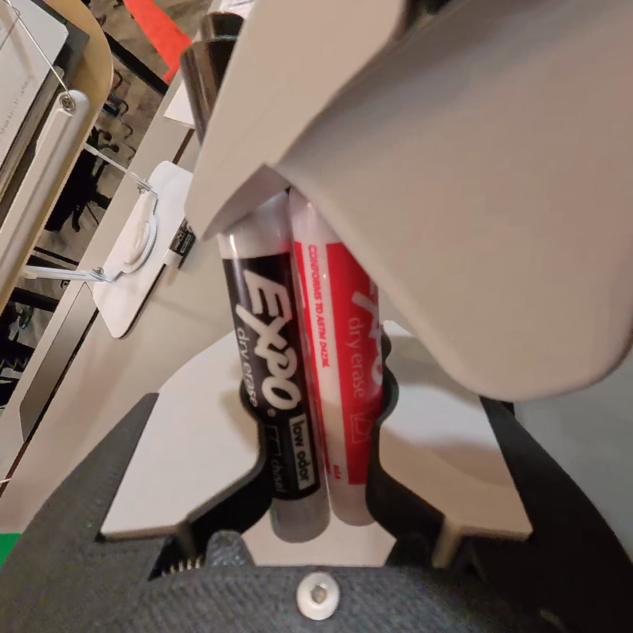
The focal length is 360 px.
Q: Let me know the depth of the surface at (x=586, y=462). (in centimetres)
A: 14.5
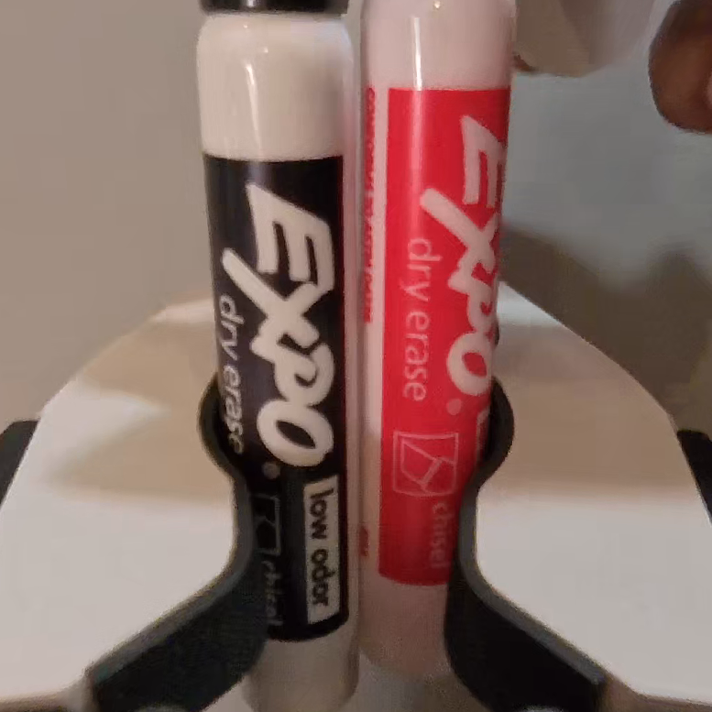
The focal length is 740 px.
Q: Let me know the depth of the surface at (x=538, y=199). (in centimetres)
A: 18.3
